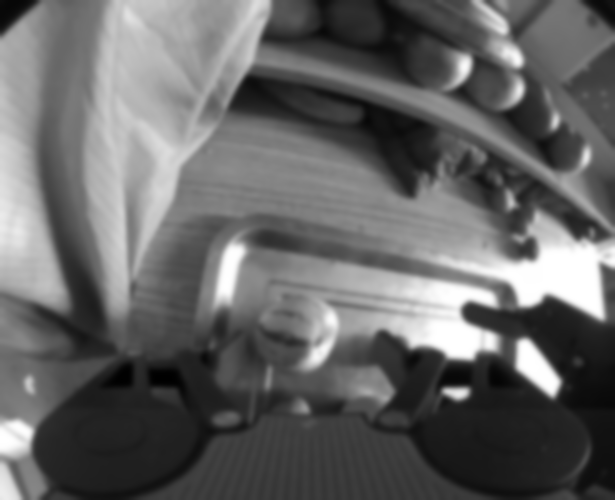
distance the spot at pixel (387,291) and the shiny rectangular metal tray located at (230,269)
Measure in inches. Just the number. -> 4.7
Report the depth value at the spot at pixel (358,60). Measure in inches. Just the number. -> 7.5
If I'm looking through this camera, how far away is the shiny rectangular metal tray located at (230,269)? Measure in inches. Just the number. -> 7.5
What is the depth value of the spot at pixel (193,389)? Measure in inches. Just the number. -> 2.7
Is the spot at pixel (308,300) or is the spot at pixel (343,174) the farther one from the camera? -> spot at pixel (343,174)
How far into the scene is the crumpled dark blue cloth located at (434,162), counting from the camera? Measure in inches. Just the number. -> 9.1
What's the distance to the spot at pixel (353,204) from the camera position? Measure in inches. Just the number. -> 9.2
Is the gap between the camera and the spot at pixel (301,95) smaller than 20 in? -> Yes
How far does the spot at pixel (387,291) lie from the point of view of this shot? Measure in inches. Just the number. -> 8.6
